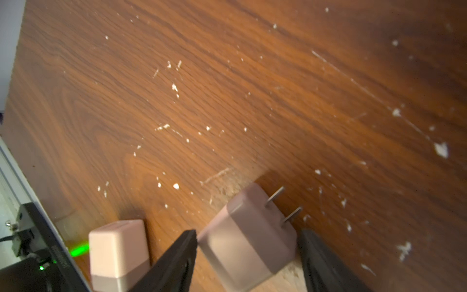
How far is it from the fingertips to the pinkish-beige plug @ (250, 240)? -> Looks like 1.7 cm.
